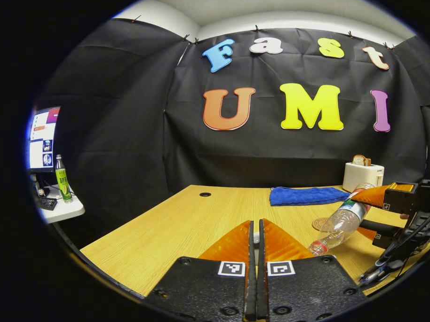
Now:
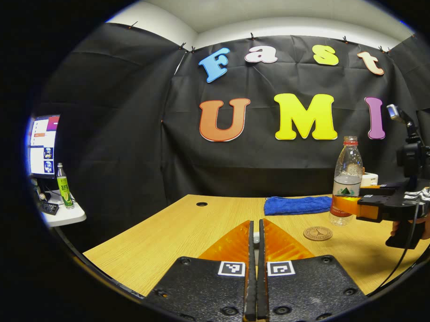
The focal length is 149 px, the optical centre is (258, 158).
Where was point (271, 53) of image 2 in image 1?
[276, 44]
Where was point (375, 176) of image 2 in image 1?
[381, 168]
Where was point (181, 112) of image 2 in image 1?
[185, 101]
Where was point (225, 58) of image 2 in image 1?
[229, 49]
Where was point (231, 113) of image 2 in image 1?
[236, 102]
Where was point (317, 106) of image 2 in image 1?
[323, 97]
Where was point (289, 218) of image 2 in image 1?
[296, 209]
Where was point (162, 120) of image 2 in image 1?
[164, 110]
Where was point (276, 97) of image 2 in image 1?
[282, 87]
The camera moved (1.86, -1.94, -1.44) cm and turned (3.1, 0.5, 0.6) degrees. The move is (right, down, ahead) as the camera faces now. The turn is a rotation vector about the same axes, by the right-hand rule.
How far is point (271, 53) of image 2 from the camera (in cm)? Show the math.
In image 1: (276, 44)
Lens distortion: too large to triangulate
Estimated depth ≈ 72.7 cm
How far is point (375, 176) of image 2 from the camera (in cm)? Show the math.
In image 1: (381, 168)
Lens distortion: too large to triangulate
Estimated depth ≈ 46.9 cm
